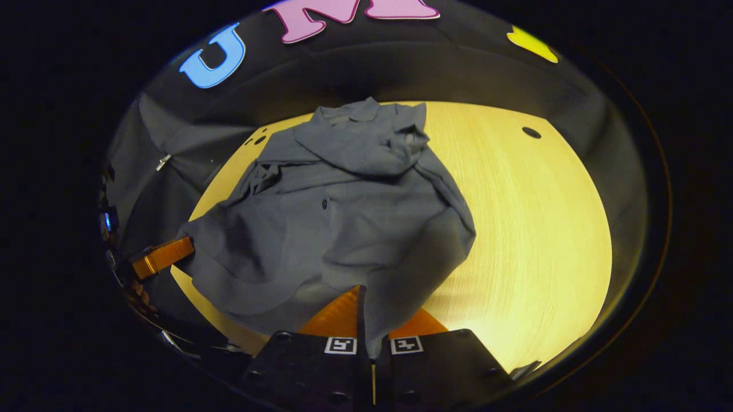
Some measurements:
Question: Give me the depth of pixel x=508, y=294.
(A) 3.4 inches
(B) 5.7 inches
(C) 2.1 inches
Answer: (B) 5.7 inches

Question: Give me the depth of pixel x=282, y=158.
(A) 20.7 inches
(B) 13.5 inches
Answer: (B) 13.5 inches

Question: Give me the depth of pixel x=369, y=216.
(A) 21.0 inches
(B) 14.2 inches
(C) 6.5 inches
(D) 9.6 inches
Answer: (D) 9.6 inches

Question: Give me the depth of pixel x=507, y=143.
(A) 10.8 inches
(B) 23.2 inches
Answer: (A) 10.8 inches

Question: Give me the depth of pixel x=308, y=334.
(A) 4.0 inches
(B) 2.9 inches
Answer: (B) 2.9 inches

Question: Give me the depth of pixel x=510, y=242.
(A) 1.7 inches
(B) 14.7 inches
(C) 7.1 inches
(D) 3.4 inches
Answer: (C) 7.1 inches

